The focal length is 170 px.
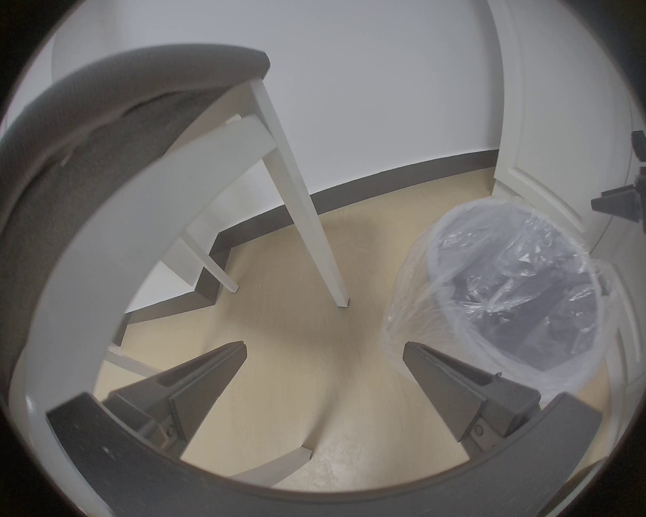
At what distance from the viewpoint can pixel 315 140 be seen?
1.578 ft

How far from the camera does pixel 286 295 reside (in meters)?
0.474

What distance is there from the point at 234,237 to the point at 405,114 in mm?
793

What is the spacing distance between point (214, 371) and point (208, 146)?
0.408 ft

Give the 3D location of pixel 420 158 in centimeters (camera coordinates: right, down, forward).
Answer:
(37.0, -38.6, 55.3)

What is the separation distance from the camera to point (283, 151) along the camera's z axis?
0.158 metres

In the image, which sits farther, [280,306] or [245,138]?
[280,306]

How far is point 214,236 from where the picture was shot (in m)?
0.628

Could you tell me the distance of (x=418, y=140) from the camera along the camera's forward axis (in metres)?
0.503

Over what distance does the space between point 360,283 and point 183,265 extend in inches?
20.62

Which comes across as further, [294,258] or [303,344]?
[294,258]

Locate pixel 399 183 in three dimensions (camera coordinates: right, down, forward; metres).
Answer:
(0.303, -0.299, 0.619)

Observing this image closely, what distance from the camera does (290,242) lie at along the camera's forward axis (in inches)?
24.40

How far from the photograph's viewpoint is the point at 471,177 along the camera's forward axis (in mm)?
568

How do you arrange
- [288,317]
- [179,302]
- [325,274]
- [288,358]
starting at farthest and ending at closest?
[179,302], [288,317], [288,358], [325,274]

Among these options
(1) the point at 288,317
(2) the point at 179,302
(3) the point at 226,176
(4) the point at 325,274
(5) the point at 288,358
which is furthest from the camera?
(2) the point at 179,302

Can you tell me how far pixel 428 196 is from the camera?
0.566 meters

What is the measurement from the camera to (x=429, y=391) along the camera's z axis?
6.2cm

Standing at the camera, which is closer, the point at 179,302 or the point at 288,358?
the point at 288,358

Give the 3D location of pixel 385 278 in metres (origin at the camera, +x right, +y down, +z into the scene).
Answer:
(0.154, 0.049, 0.417)

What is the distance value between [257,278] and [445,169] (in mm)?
854

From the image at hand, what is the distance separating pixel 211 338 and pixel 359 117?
81.5 centimetres

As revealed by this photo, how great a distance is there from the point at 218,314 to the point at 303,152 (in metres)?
0.592
